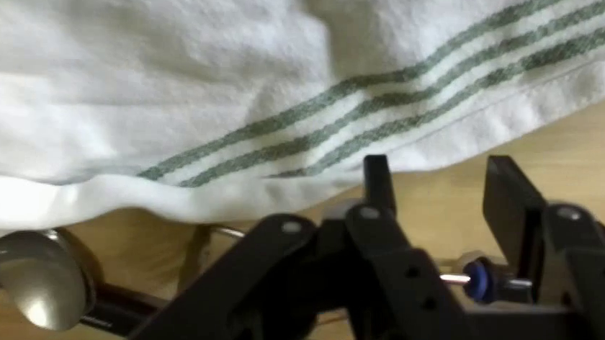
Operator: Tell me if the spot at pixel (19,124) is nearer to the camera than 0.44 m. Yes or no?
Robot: yes
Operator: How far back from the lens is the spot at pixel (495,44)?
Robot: Maybe 187 mm.
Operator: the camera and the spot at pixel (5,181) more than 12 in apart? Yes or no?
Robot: no
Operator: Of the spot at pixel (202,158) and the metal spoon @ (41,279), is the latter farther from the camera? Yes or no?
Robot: yes
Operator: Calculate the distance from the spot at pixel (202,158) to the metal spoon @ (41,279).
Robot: 106 mm
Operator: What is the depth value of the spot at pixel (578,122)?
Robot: Around 217 mm.
